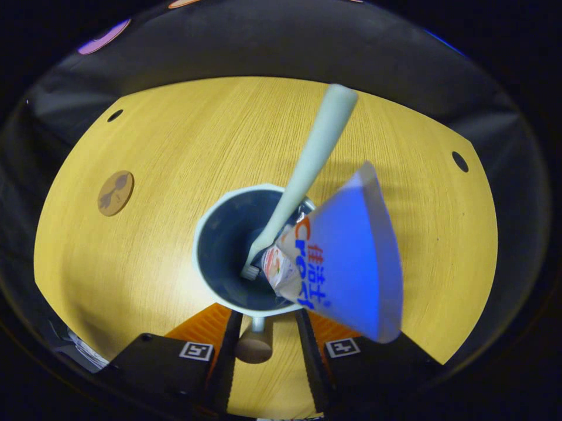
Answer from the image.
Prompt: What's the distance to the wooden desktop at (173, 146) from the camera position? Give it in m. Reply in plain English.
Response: Approximately 0.243 metres.

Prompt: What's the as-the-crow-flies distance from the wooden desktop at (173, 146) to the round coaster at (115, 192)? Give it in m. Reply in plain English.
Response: They're about 0.128 metres apart.

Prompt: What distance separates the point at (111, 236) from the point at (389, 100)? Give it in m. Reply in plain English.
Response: I'd say 0.611 metres.

